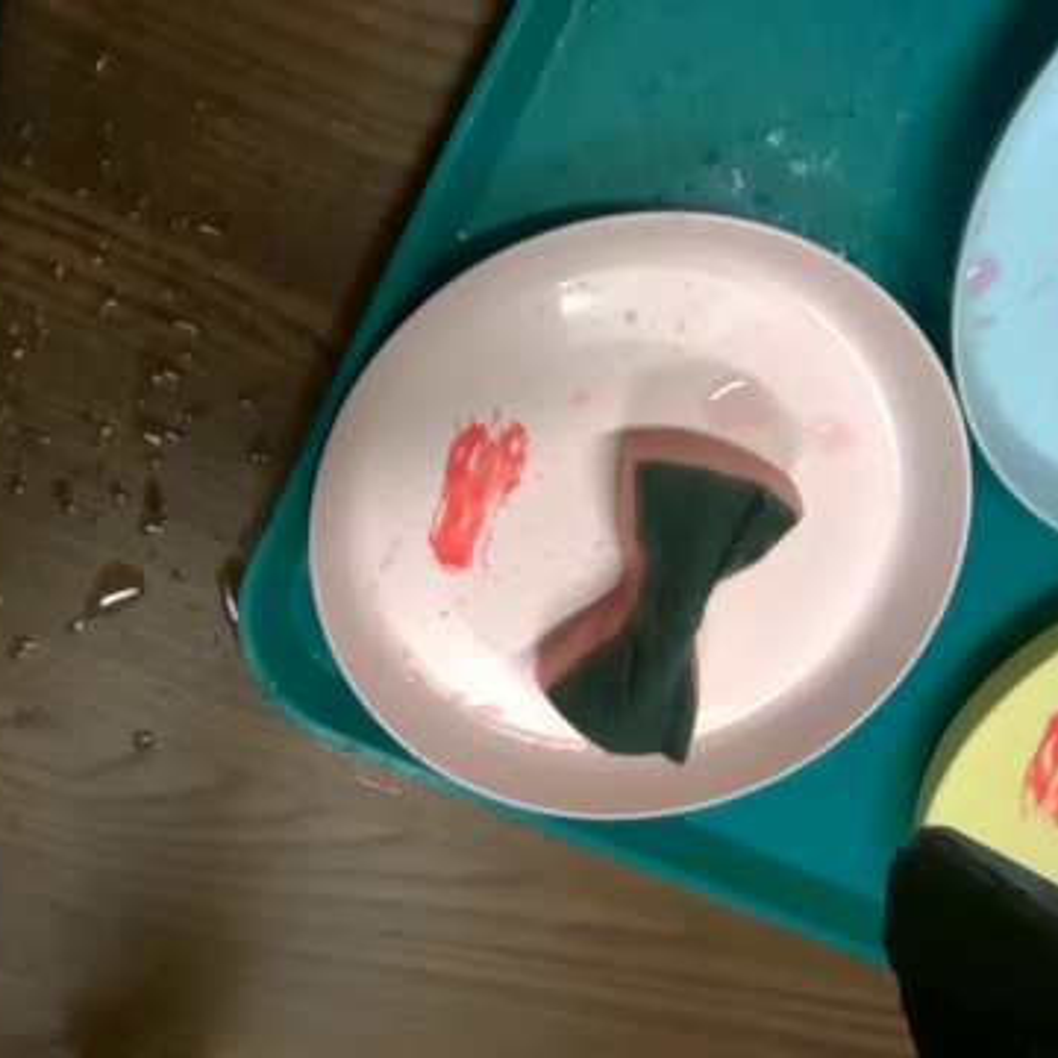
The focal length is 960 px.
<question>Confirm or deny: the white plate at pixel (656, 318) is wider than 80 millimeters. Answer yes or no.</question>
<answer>yes</answer>
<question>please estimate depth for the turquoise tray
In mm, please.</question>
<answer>246 millimeters</answer>
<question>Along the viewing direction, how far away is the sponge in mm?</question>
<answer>255 millimeters</answer>
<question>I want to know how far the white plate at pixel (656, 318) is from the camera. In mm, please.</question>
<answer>263 millimeters</answer>
